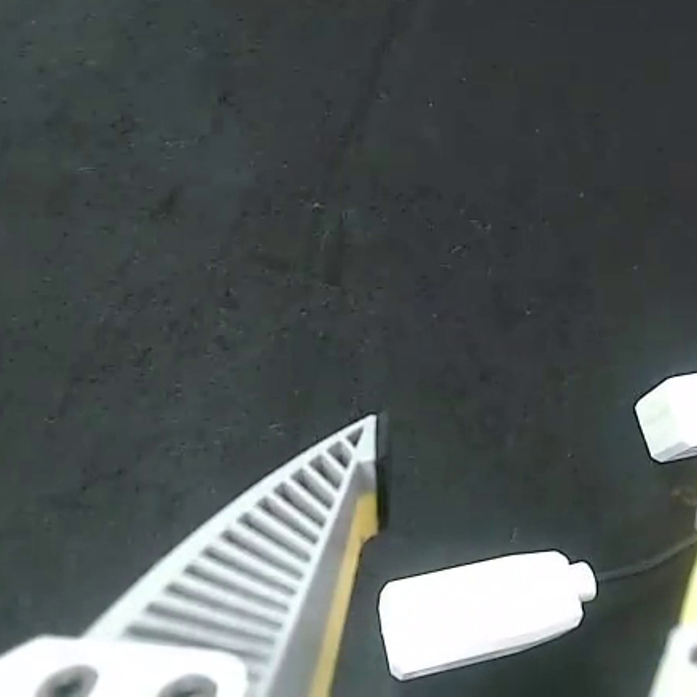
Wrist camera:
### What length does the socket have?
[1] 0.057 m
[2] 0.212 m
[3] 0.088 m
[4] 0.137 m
1

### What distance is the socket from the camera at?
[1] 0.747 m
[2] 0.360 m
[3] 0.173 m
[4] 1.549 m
3

